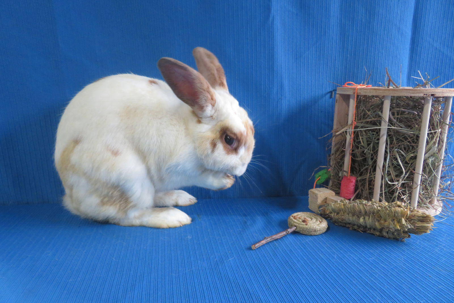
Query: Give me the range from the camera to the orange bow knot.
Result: 576 millimeters
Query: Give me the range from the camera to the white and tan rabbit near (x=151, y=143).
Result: 466 millimeters
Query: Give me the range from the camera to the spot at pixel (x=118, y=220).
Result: 503 millimeters
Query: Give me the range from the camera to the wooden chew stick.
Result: 472 millimeters
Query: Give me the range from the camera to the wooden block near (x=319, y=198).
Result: 544 millimeters
